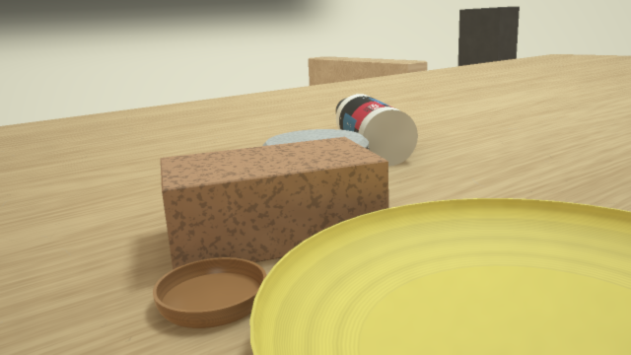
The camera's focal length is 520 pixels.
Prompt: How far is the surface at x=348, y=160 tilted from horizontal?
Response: Approximately 1 deg

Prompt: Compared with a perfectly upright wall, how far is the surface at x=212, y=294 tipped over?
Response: Approximately 90 deg

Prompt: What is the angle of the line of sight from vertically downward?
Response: Approximately 73 deg

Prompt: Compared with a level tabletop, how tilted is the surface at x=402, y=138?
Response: Approximately 90 deg

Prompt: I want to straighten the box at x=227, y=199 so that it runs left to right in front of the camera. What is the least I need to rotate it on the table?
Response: Approximately 17 deg

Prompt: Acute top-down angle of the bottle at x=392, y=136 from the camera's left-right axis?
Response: Approximately 80 deg

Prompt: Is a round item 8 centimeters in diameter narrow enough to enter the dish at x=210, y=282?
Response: No

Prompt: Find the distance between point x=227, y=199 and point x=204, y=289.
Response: Approximately 5 centimeters

